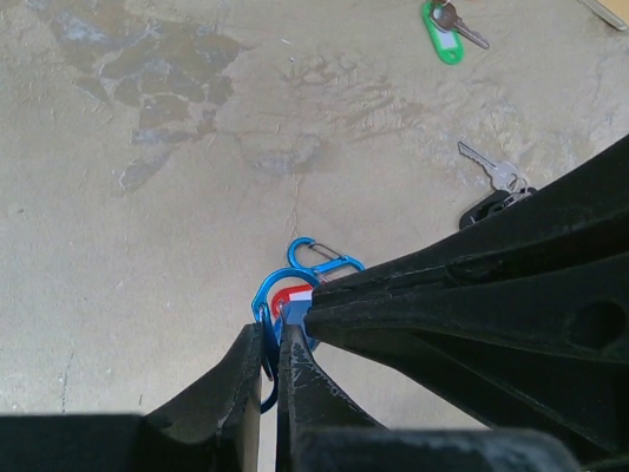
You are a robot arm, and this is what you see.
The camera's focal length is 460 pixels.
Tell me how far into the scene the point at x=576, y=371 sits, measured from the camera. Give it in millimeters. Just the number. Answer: 102
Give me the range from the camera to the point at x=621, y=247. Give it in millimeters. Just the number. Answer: 80
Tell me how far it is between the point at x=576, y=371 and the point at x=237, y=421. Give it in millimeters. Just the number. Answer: 77
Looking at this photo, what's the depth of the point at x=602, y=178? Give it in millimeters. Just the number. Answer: 85
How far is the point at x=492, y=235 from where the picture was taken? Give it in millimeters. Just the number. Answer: 99
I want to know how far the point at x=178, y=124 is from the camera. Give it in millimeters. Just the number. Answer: 268
